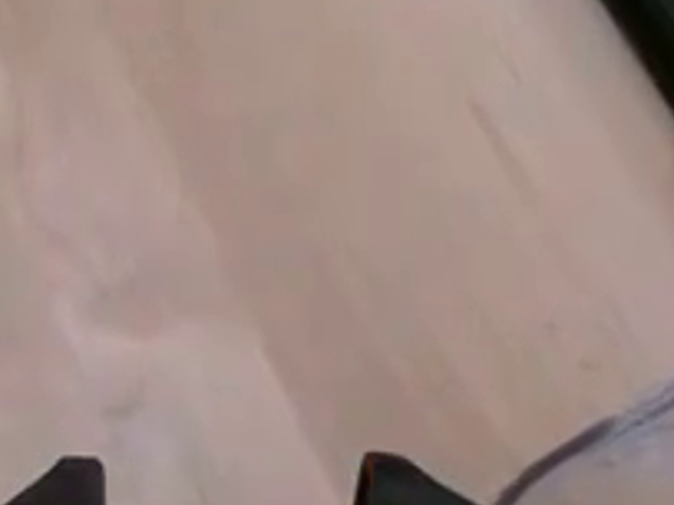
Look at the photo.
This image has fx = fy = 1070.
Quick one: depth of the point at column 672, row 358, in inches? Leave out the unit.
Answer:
12.5
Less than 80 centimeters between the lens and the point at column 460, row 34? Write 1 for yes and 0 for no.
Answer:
1
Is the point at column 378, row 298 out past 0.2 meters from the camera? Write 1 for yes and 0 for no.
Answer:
1
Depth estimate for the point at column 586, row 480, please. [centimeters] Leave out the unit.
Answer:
29.3
